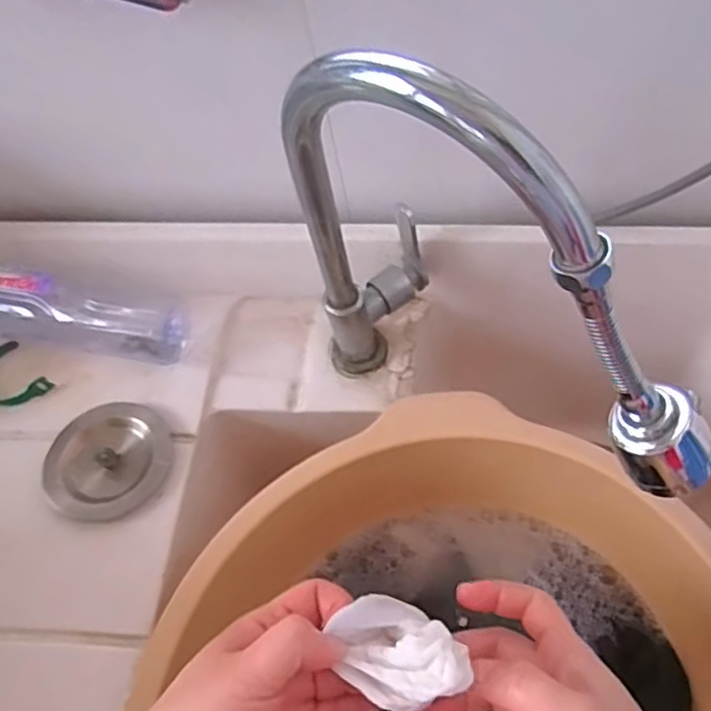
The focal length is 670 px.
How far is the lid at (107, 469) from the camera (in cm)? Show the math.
Opposite edges: (43, 461), (173, 461)
Actual span ≈ 9.0 cm
Span in the image = 173 − 43 = 130 px
Depth = focal length × actual span / span in the image = 670 × 9.0 / 130 = 46.4 cm
